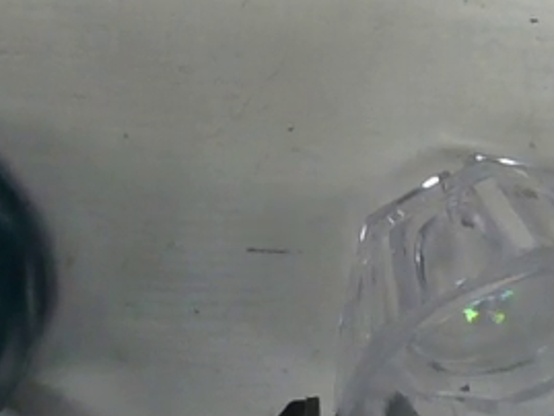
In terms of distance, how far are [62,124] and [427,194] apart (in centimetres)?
8.3

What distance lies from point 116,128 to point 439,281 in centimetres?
8.0

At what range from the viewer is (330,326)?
7.73 inches

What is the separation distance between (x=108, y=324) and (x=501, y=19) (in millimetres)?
116

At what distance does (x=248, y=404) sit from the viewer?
8.02 inches

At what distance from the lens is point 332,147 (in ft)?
0.607

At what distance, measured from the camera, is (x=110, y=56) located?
184 millimetres

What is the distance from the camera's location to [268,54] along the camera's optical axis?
0.181 meters

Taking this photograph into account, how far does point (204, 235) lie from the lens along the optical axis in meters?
0.193

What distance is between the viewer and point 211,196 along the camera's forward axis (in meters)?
0.190

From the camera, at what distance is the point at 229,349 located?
0.656 ft

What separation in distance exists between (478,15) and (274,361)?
0.094 m

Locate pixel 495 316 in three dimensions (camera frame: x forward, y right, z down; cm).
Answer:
(16.0, 4.4, 2.2)

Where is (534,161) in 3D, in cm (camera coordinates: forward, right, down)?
(18.2, 5.9, -1.1)

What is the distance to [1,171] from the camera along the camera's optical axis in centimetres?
19.1

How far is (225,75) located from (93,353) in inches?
2.99

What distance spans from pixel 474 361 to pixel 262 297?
57 mm

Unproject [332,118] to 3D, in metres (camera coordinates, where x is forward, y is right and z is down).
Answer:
(0.183, 0.013, -0.020)
